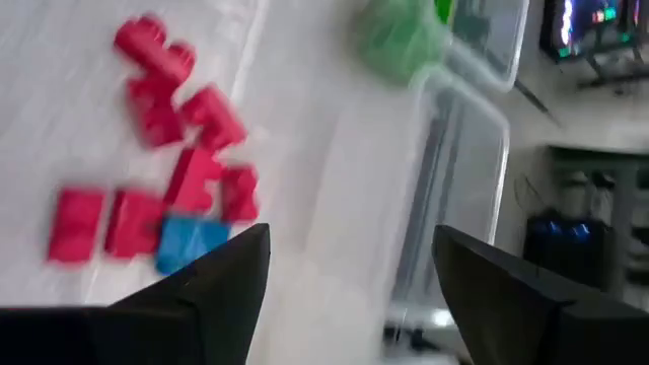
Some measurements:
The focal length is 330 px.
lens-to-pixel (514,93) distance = 7 ft
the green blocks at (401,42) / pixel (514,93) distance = 7 ft
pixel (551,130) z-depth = 8 ft
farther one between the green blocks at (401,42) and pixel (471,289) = The green blocks at (401,42)
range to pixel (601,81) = 10 ft
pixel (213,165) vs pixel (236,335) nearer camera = Pixel (236,335)
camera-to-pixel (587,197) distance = 8 ft
